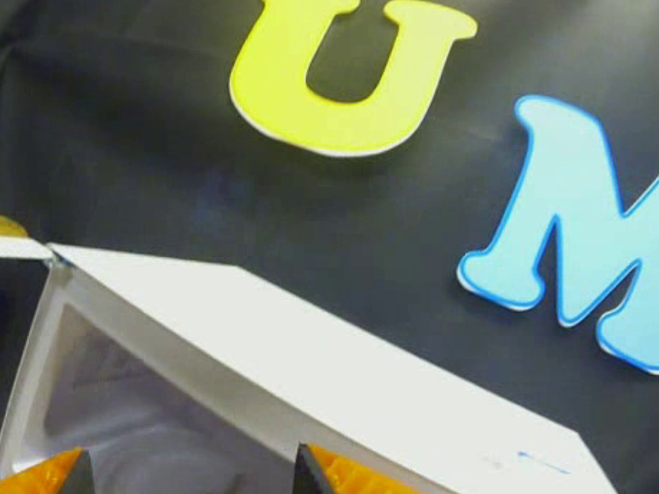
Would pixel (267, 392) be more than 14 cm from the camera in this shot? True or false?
True.

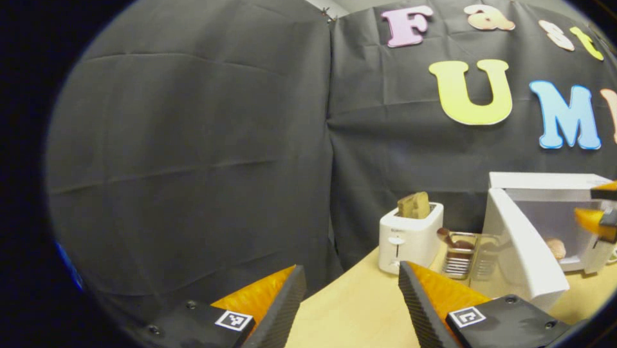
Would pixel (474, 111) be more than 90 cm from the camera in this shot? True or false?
False.

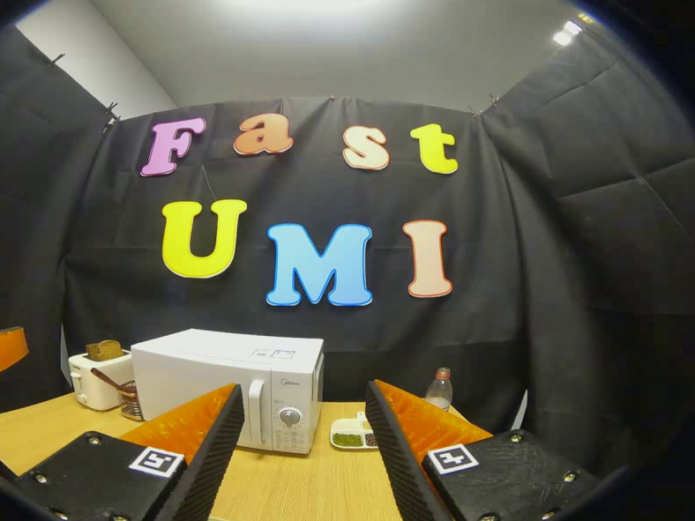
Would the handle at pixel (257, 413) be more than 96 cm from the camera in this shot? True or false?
False.

